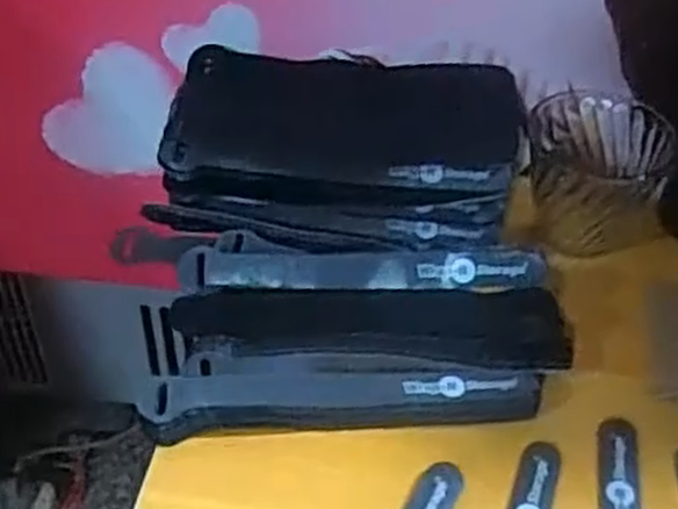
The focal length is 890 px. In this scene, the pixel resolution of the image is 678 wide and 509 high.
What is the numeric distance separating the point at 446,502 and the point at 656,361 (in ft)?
0.521

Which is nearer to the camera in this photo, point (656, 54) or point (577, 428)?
point (577, 428)

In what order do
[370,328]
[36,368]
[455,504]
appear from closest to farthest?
[455,504] < [370,328] < [36,368]

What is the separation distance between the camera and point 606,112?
1.933 feet

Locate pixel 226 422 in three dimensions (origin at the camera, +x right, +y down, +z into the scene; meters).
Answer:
(-0.058, 0.087, 0.459)

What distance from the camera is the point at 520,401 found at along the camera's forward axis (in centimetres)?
46.7

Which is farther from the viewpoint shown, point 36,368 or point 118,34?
point 36,368

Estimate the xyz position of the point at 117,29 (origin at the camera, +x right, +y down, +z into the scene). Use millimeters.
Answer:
(-180, -182, 721)

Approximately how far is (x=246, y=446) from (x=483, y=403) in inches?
4.88

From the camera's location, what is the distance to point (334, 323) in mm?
473

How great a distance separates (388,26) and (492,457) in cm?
30.5

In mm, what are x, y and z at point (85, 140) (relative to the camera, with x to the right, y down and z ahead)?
(-198, -89, 693)

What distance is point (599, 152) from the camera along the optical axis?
1.917 ft

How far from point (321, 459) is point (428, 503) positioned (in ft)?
0.196

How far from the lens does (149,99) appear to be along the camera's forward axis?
2.169 ft

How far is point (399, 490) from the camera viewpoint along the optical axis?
428 millimetres

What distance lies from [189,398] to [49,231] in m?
0.389

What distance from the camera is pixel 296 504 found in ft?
1.395

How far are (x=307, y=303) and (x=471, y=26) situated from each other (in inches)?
9.46

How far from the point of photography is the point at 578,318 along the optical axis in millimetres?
532

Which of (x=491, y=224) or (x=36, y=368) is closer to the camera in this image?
(x=491, y=224)

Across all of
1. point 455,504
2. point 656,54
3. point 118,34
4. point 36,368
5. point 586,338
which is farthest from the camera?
point 36,368

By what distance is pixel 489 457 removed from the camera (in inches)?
17.55
